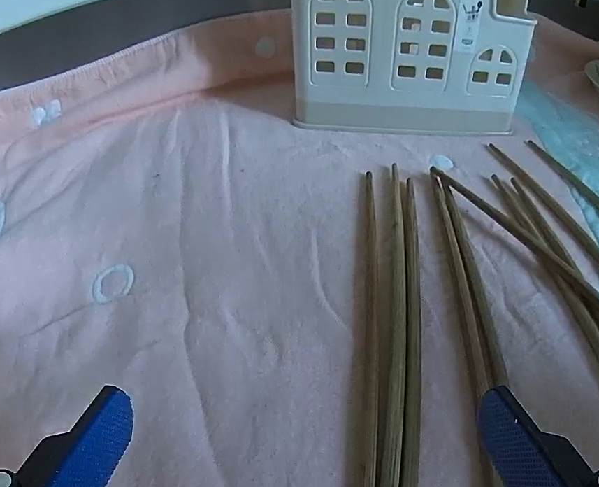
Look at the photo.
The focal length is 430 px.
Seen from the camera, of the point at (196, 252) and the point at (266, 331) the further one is the point at (196, 252).
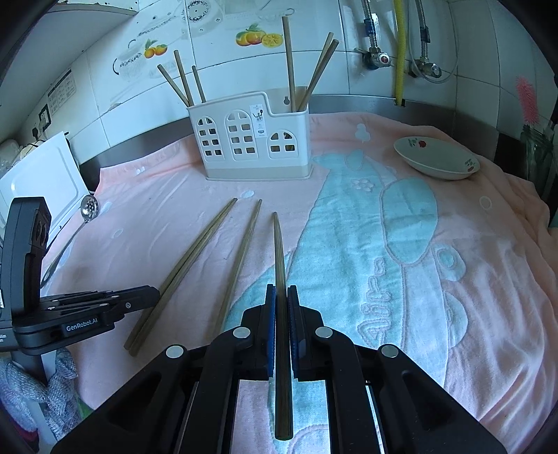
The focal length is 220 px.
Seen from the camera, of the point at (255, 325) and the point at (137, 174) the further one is the point at (137, 174).
